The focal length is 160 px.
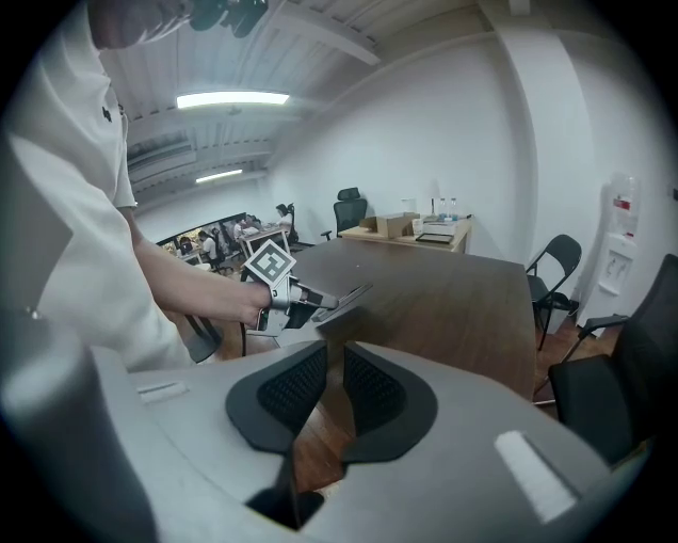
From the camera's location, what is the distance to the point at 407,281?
512 millimetres

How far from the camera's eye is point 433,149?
120.5 cm

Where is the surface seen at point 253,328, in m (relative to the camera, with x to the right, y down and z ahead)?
(-0.152, 0.100, 0.259)

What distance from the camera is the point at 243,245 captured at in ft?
9.98

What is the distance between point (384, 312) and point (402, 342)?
0.350ft

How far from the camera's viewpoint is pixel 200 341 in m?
1.21

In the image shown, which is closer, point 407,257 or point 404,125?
point 407,257

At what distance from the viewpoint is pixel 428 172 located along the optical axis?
134.6 centimetres

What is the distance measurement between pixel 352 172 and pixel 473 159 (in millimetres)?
1452

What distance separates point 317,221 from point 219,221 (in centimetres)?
290.1

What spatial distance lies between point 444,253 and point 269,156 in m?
4.31

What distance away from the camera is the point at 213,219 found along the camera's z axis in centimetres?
354.9

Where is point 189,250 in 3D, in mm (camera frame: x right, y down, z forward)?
(-3432, -480, 2913)

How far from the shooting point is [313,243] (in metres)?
3.31

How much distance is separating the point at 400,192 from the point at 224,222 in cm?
434.6

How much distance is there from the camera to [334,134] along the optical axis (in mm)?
1879

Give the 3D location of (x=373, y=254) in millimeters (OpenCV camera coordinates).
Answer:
(172, -84, 787)

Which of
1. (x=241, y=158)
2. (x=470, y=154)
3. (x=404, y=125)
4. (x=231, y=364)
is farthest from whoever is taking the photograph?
(x=241, y=158)

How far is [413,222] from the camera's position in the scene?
0.92 m

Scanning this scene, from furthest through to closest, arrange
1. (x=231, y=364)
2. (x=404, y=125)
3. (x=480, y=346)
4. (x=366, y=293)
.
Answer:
(x=404, y=125), (x=366, y=293), (x=480, y=346), (x=231, y=364)

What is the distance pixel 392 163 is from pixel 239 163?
13.696 ft

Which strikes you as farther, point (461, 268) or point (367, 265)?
point (367, 265)
